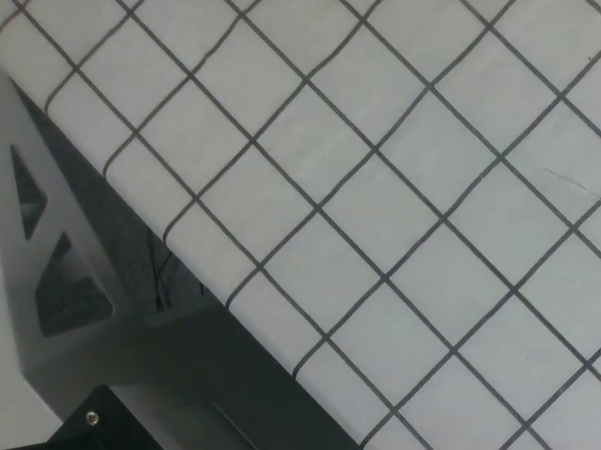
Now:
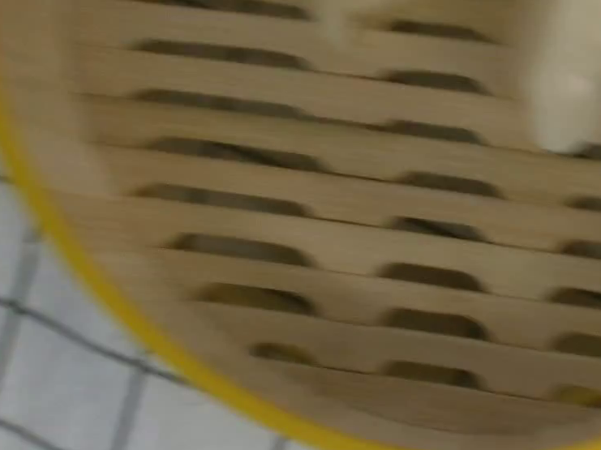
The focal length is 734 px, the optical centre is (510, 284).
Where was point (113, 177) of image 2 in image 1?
out of view
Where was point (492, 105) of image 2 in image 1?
out of view
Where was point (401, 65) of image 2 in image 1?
out of view
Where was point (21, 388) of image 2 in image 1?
out of view
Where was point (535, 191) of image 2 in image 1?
out of view
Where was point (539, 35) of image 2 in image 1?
out of view
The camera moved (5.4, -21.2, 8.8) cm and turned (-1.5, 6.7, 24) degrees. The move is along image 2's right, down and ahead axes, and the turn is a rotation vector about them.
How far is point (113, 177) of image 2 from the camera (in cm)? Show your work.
Same point in image 1: out of view, so can't triangulate
Depth by eye ≈ 21.0 cm
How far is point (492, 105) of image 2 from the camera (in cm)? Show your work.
Same point in image 1: out of view, so can't triangulate
Depth by eye ≈ 21.2 cm
